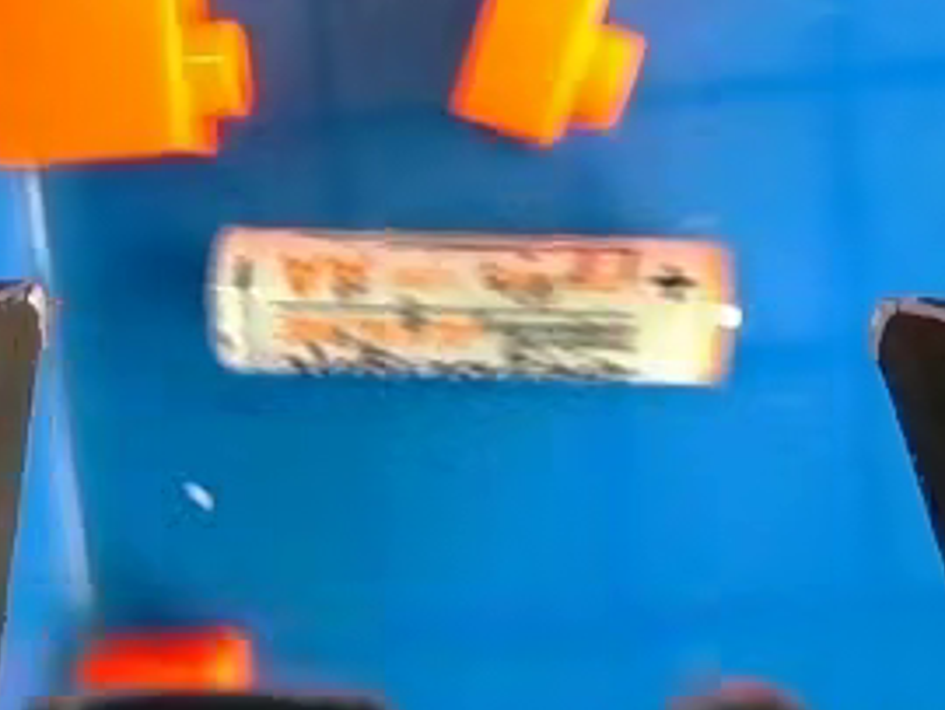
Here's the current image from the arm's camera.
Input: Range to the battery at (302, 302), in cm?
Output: 12.4 cm
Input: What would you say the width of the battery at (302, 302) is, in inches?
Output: 0.5 in
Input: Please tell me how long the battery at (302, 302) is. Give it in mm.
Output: 48 mm
